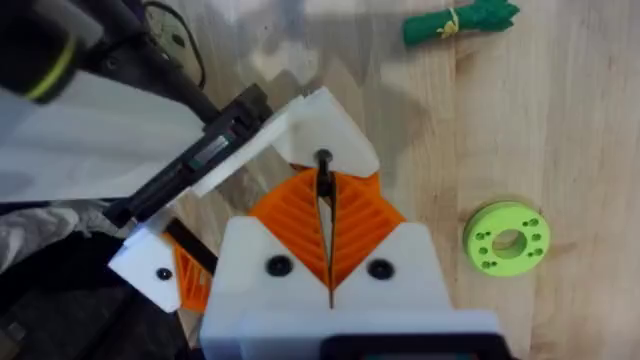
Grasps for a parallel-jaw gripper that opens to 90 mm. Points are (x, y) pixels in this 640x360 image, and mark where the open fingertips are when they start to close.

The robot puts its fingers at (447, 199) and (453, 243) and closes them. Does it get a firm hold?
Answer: No

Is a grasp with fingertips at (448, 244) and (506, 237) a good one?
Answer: Yes

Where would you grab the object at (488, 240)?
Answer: [[504, 233], [544, 206]]

